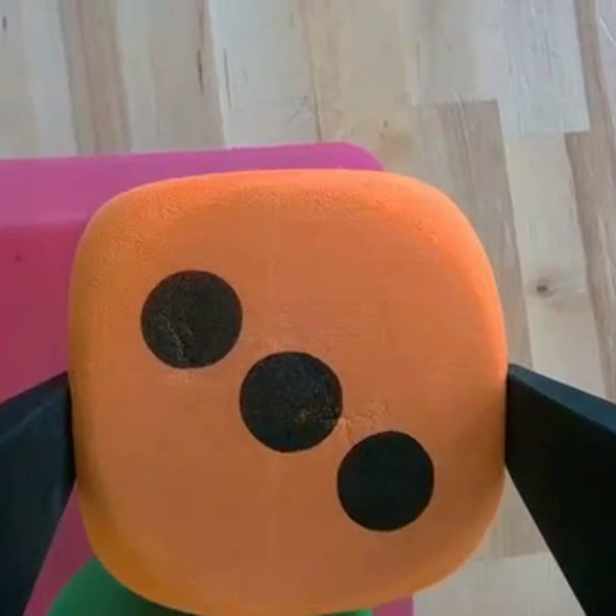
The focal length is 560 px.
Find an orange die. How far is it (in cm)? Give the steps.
Location: (286, 394)
Opposite edges: (72, 392), (503, 392)
Size in pixels = 503 - 72 = 431 px
Physical size: about 7.0 cm
Distance = focal length * physical size / size in pixels = 560 * 7.0 / 431 = 9.1 cm
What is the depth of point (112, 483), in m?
0.09
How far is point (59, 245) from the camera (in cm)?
26.1
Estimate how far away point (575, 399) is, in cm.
8.8
